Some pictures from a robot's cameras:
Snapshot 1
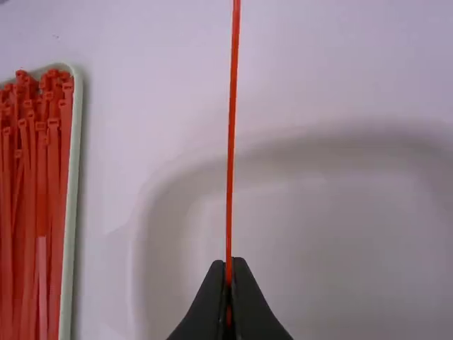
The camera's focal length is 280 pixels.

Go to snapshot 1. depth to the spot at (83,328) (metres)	0.21
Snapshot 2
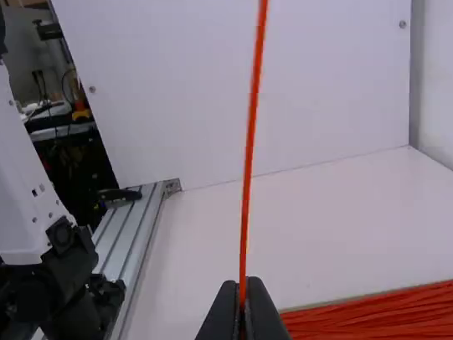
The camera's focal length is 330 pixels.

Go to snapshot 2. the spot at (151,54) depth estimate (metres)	0.74
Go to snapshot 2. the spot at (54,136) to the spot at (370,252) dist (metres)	1.57
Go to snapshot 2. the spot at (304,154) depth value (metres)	0.84
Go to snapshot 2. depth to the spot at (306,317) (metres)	0.42
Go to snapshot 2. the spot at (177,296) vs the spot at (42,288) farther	spot at (177,296)
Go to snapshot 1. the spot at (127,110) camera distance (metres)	0.24
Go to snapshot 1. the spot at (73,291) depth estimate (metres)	0.22
